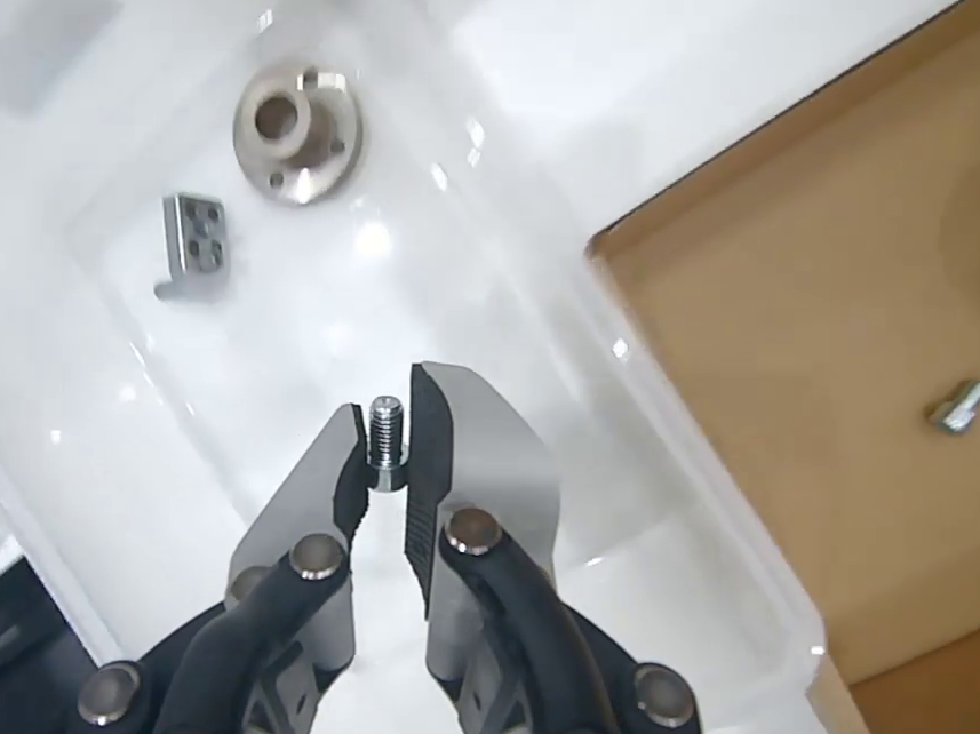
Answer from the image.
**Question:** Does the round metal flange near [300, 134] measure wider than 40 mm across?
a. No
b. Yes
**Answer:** b. Yes

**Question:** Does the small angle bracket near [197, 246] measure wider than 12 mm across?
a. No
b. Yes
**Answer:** b. Yes

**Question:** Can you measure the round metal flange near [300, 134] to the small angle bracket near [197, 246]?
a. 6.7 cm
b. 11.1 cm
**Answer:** a. 6.7 cm

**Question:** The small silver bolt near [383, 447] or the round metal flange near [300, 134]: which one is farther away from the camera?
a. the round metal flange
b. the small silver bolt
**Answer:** a. the round metal flange

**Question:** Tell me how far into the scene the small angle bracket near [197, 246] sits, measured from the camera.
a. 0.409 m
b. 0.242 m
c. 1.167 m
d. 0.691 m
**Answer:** b. 0.242 m

